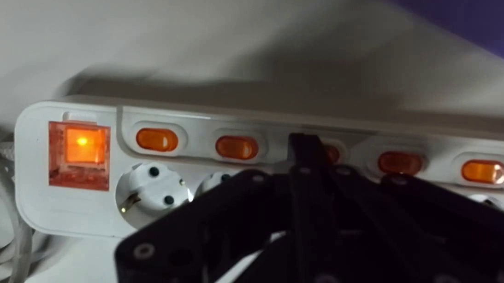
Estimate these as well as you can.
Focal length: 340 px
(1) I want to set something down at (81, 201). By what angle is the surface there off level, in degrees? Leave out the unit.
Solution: 2
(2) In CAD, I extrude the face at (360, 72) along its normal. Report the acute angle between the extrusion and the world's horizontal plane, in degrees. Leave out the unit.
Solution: 90
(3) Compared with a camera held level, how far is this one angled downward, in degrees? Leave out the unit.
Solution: 77
